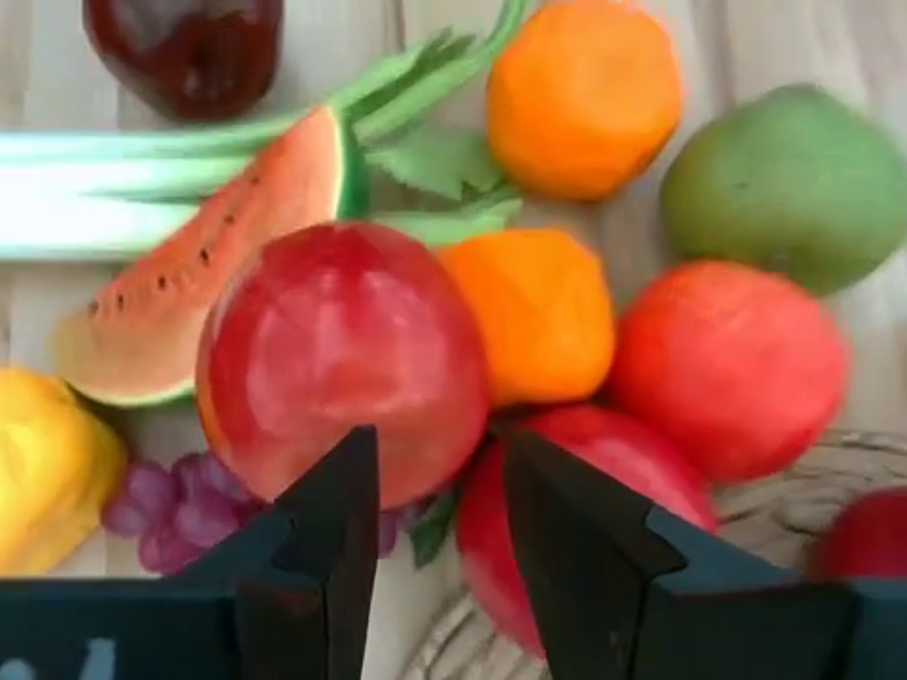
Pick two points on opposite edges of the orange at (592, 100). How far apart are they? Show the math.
True span ≈ 6.9 cm
Edges: (488, 100), (683, 100)
Span in pixels = 683 − 488 = 195 px
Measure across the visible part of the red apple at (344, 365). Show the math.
True span ≈ 7.3 cm
Edges: (199, 365), (484, 365)
Span in pixels = 484 − 199 = 285 px
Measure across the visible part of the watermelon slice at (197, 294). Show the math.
True span ≈ 13.5 cm
Edges: (83, 392), (361, 156)
Span in pixels = √((361 − 83)² + (392 − 156)²) = 365 px
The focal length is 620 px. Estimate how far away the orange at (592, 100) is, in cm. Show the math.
Depth = focal length × true span / span in pixels = 620 × 6.9 / 195 = 21.9 cm
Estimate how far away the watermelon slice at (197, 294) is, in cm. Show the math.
Depth = focal length × true span / span in pixels = 620 × 13.5 / 365 = 22.9 cm
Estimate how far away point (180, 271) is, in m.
0.22
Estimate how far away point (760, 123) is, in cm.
20.6
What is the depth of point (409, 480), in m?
0.16
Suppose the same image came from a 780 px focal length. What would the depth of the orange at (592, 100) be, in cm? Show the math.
Depth = focal length × true span / span in pixels = 780 × 6.9 / 195 = 27.6 cm
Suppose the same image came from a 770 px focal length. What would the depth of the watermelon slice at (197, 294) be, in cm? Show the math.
Depth = focal length × true span / span in pixels = 770 × 13.5 / 365 = 28.5 cm
